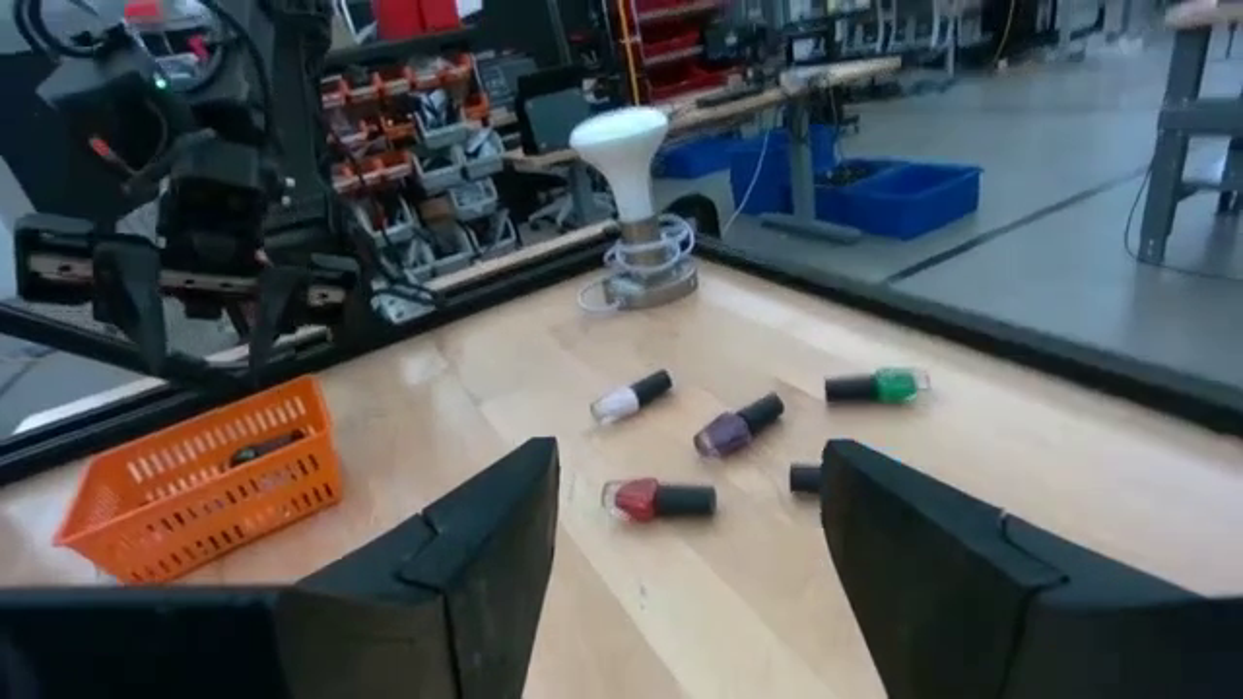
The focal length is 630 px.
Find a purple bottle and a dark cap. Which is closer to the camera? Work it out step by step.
Purple bottle: at (735, 428), depth ≈ 38.1 cm
Dark cap: at (684, 501), depth ≈ 33.5 cm
Compare the depths: 33.5 < 38.1
Closer: dark cap
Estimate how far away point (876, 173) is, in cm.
315.0
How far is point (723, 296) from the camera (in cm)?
60.4
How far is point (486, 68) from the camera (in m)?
2.184
